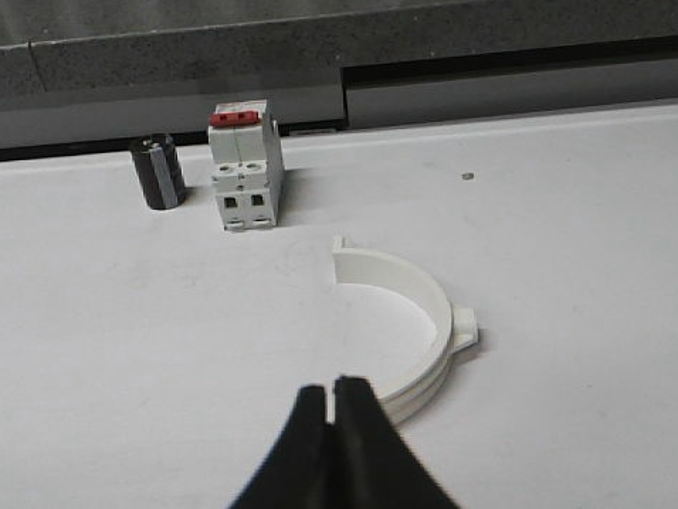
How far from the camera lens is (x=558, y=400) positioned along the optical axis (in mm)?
314

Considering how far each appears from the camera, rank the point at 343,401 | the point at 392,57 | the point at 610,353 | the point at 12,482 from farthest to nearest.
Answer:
the point at 392,57 > the point at 610,353 > the point at 12,482 > the point at 343,401

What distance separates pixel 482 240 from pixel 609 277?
0.07m

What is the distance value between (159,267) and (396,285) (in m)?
0.15

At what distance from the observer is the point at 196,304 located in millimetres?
399

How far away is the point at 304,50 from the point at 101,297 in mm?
231

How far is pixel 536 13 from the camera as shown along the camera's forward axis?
1.604 ft

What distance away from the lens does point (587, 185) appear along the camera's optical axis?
0.46 metres

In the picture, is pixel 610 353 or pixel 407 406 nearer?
pixel 407 406

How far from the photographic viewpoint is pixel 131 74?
530 mm

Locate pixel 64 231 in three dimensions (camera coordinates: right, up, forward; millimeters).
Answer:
(-189, 16, 480)

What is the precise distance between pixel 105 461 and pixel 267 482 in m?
0.26

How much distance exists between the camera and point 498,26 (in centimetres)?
49.5

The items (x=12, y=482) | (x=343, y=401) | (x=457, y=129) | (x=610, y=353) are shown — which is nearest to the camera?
(x=343, y=401)

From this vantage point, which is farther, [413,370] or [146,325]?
[146,325]

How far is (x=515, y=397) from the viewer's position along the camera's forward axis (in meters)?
0.32

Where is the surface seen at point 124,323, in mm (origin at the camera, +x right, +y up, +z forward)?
(-120, -39, 390)

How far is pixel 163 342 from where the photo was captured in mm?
374

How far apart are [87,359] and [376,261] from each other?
0.16m

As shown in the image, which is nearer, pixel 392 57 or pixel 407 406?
pixel 407 406

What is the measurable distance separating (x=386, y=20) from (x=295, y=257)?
19.1cm

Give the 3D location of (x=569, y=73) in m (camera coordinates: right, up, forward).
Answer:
(0.174, 0.137, 0.533)

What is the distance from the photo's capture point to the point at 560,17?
0.49 m
